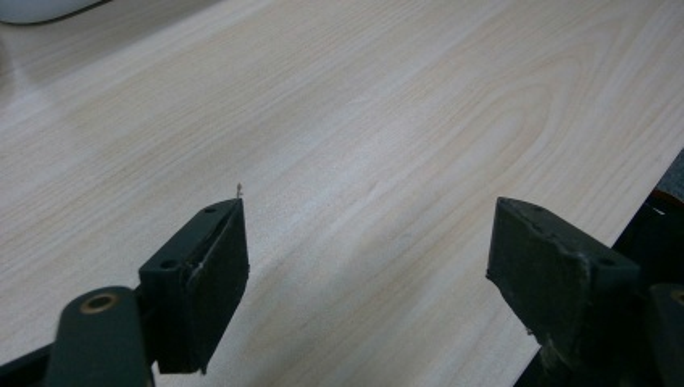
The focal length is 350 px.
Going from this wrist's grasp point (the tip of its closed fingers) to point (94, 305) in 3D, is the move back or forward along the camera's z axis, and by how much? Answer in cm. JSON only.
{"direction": "back", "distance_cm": 5.4}

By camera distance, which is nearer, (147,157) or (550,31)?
(147,157)

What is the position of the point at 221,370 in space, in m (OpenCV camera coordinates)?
(-0.037, 0.055, 0.108)

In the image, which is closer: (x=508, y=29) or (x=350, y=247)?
(x=350, y=247)

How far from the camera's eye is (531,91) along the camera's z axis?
6.66 inches

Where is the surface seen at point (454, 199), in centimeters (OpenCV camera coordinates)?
(4.5, 0.2, 14.0)

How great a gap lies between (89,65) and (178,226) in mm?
91

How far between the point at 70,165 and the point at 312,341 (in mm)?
113

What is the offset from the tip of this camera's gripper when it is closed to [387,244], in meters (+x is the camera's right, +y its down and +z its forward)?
(0.007, 0.011, 0.016)

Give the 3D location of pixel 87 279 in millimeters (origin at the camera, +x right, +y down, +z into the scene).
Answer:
(-85, 29, 116)

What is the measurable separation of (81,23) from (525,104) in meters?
0.21

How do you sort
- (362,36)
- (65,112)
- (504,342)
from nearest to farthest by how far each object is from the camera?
(504,342), (65,112), (362,36)

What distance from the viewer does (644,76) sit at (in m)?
0.18

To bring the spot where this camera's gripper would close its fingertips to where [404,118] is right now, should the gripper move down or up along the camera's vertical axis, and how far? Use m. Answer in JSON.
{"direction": "up", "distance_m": 0.041}

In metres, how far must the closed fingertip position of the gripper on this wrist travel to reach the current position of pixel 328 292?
0.03

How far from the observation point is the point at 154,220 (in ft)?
0.42

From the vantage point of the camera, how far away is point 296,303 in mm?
118

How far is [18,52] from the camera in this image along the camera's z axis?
0.506ft

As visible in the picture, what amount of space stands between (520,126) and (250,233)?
0.417ft

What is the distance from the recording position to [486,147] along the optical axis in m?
0.15

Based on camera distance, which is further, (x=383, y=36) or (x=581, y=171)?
(x=383, y=36)

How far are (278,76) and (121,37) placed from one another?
77mm

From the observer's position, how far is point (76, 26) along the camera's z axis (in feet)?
0.54

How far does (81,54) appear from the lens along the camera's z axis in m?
0.16

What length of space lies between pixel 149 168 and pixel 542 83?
0.18m

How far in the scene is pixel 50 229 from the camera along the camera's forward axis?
12.2 cm

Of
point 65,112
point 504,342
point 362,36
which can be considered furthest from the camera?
point 362,36
